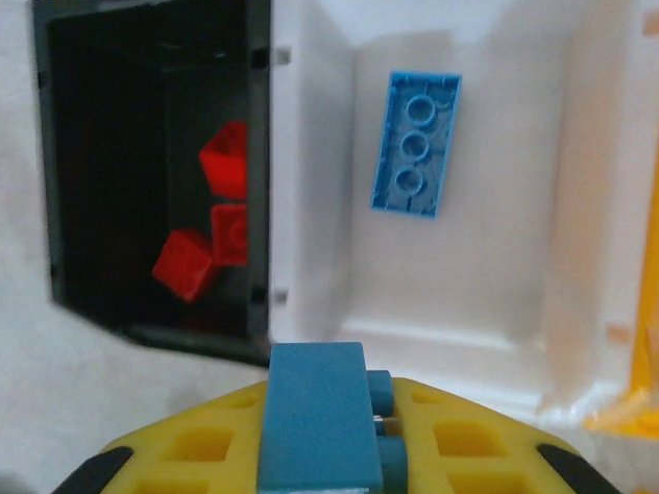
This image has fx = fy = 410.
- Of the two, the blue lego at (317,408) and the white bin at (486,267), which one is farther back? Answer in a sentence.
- The white bin is further away.
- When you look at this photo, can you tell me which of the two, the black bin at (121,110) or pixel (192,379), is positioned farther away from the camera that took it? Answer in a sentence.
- Pixel (192,379) lies farther out.
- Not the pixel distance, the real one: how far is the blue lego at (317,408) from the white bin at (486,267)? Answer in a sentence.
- It's about 15.7cm.
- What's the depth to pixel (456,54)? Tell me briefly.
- About 19.6cm from the camera.
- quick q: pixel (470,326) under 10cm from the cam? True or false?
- false
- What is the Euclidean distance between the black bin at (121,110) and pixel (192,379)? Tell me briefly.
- Looks like 17.5cm.
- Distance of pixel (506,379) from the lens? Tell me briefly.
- Estimated at 17.1cm.
